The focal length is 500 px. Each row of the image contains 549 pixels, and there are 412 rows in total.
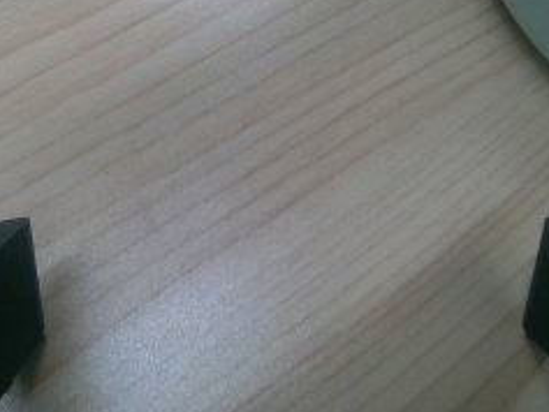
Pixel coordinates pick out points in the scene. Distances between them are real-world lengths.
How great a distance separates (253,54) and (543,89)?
84mm

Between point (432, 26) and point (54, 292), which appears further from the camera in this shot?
point (432, 26)

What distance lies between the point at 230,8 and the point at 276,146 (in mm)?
51

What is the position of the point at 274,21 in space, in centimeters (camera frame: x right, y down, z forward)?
(0.0, -5.6, 15.3)

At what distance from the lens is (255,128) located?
13.6cm

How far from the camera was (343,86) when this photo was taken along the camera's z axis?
0.145m

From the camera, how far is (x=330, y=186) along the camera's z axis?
0.430 feet

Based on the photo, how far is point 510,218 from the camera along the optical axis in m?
0.132

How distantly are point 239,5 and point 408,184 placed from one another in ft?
0.246

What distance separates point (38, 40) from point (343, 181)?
9.8 centimetres

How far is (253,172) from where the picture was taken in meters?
0.131

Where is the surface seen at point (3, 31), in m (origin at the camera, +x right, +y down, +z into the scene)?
(-0.081, -0.052, 0.143)

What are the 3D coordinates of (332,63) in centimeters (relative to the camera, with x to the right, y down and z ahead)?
(1.6, -4.1, 14.8)

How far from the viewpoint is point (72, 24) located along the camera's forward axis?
0.146 meters

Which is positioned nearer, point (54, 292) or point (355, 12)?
point (54, 292)

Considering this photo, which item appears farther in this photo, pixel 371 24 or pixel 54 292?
pixel 371 24

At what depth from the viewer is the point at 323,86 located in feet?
0.473

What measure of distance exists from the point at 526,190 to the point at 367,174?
41 millimetres

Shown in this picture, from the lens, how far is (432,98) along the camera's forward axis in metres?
0.146

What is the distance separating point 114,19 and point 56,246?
0.240 ft

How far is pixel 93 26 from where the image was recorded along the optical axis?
14.6 centimetres
